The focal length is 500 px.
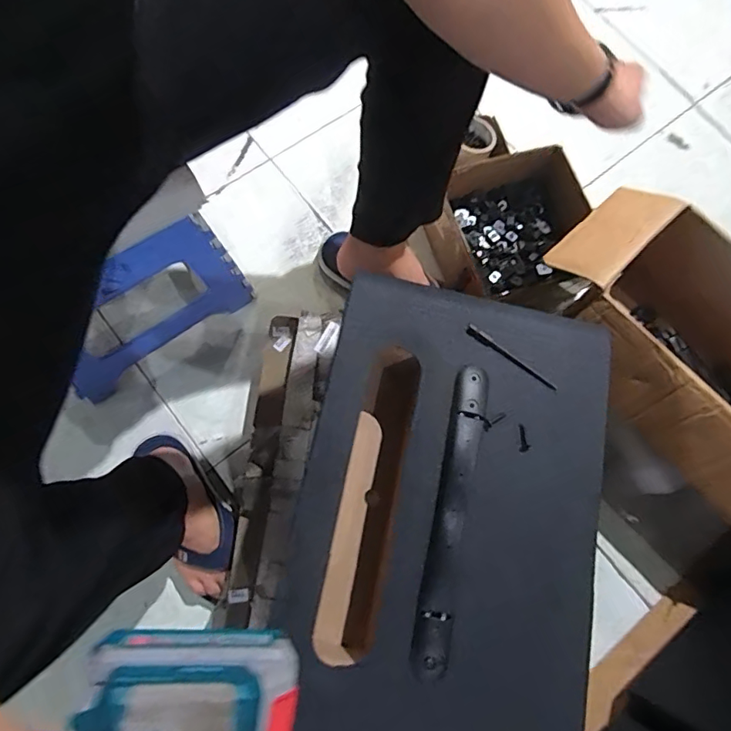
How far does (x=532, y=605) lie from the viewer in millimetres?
405

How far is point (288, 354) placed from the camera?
75.7 centimetres

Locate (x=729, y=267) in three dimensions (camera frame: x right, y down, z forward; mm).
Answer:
(576, -154, 798)

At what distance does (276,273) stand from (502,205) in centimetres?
41.8

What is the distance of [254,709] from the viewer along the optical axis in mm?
272

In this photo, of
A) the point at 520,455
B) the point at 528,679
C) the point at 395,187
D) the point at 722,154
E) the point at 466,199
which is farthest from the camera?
the point at 722,154

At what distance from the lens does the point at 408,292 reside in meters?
0.491

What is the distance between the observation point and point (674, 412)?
674 millimetres

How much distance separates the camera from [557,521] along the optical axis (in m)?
0.432

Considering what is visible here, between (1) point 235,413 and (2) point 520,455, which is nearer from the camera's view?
(2) point 520,455

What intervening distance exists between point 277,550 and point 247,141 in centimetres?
72.3

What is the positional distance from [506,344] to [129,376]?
610mm

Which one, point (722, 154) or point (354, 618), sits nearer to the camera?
point (354, 618)

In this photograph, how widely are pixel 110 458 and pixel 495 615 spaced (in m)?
0.607

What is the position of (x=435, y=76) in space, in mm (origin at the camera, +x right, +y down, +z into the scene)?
(79, -326, 569)

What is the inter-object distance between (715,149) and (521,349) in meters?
0.939

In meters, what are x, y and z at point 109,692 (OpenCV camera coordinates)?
(-0.129, 0.164, 0.254)

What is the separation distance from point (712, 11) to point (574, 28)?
44.06 inches

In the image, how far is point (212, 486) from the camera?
75.5 cm

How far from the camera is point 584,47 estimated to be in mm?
437

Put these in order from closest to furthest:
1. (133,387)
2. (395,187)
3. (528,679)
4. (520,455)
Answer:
(528,679) < (520,455) < (395,187) < (133,387)

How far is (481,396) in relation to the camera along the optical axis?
0.459 metres

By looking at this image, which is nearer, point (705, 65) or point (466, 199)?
point (466, 199)
